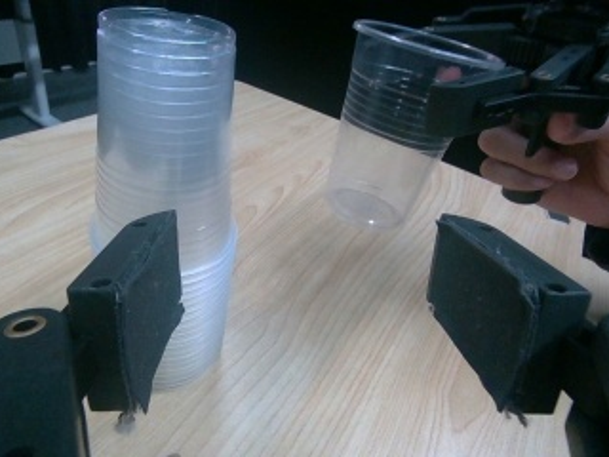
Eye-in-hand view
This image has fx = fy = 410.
### Does pixel [162, 427] or pixel [265, 326] sit farther from the camera?
pixel [265, 326]

### Depth estimate for pixel [151, 202], please. In inches, please.
6.3 inches

### Between pixel [284, 143] and pixel [295, 259], which is further from where the shot was taken?
pixel [284, 143]

### Give the depth of pixel [71, 322] relative to the camera. In inches, please.
2.6 inches

### Can you tell how far pixel [10, 101] is from the camera, in inches?
65.3 inches

